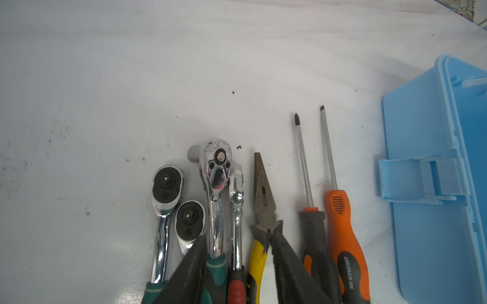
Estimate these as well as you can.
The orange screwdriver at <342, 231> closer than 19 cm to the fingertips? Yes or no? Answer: Yes
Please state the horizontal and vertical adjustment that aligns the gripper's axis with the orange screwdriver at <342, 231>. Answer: 10.4 cm to the right, 5.9 cm down
